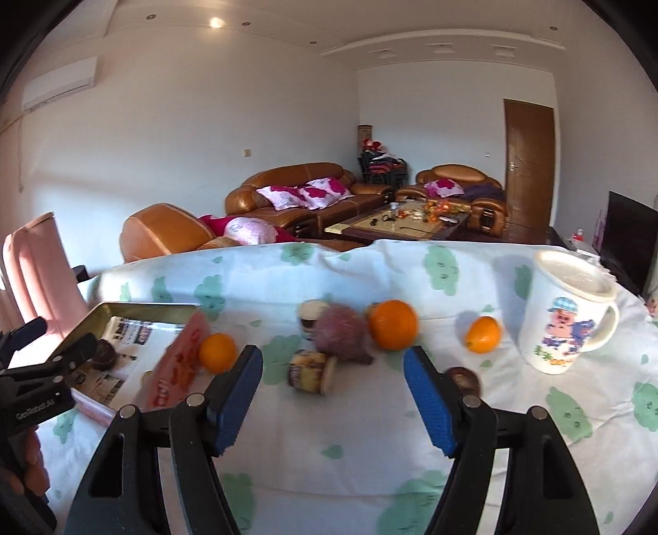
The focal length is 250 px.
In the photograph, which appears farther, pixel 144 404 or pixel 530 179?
pixel 530 179

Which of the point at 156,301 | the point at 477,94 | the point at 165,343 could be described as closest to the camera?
the point at 165,343

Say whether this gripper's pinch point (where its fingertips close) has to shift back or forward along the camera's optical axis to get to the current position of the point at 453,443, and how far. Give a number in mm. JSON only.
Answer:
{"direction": "back", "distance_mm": 74}

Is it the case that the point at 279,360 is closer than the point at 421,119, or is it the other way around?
the point at 279,360

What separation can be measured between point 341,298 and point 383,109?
465.6 cm

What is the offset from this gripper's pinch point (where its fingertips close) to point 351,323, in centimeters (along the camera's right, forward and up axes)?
(1.5, 7.5, 0.4)

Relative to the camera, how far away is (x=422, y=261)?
0.282 meters

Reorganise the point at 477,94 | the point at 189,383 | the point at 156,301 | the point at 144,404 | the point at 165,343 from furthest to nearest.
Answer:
the point at 477,94, the point at 156,301, the point at 165,343, the point at 189,383, the point at 144,404

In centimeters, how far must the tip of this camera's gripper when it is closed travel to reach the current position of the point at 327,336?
7.2

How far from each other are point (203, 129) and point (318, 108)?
6.275ft

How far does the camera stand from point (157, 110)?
1533mm

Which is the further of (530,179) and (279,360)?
(530,179)

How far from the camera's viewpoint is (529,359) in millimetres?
184

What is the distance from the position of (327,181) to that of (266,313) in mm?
2970

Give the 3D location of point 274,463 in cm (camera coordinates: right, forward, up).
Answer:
(-3.9, 13.7, -12.2)

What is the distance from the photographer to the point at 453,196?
9.686 ft

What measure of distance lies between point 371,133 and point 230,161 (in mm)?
2774

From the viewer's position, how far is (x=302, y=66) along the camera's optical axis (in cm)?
265.6

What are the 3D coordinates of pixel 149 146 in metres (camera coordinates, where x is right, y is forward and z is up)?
(-1.688, 1.624, 1.269)

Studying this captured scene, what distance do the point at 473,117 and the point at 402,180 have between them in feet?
5.543

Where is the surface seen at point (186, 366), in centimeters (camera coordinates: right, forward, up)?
(-13.4, 19.7, -7.7)

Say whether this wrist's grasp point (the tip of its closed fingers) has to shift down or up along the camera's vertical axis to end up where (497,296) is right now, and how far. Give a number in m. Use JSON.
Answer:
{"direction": "up", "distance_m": 0.022}

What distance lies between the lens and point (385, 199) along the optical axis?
3.356 meters

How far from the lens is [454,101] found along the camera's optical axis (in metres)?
2.932

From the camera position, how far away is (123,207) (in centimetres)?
161.6

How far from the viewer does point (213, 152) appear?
220.1 centimetres

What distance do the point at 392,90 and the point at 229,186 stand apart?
329.8cm
